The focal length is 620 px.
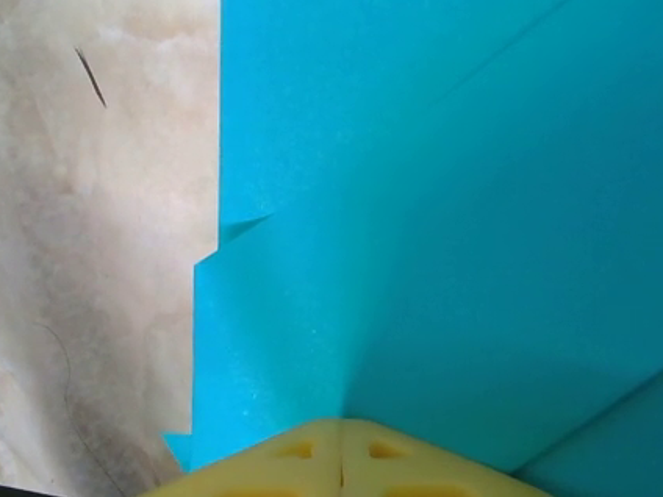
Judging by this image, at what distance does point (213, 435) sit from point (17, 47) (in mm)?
96

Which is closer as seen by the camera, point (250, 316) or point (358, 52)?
point (358, 52)

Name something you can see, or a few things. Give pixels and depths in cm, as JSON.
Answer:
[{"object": "pale desk", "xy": [32, 147], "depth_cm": 14.7}, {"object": "paper", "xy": [499, 147], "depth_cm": 6.3}]

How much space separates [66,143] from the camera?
133mm

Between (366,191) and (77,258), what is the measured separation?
0.096 m

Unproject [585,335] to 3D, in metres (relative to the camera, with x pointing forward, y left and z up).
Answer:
(0.062, -0.026, -0.009)

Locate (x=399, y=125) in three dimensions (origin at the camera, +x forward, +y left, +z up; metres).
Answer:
(0.071, -0.008, 0.014)

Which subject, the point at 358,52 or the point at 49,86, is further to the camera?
the point at 49,86

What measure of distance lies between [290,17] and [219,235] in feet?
0.128

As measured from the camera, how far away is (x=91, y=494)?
0.620 feet

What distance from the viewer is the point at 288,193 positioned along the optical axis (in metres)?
0.087

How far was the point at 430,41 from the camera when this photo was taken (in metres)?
0.065

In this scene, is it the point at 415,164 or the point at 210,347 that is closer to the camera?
the point at 415,164

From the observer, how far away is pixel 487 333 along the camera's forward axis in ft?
0.231

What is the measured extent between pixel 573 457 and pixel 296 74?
0.184ft

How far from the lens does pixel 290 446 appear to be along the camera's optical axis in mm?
82

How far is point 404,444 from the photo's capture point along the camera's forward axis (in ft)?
0.268

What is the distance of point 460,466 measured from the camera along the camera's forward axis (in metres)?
0.075
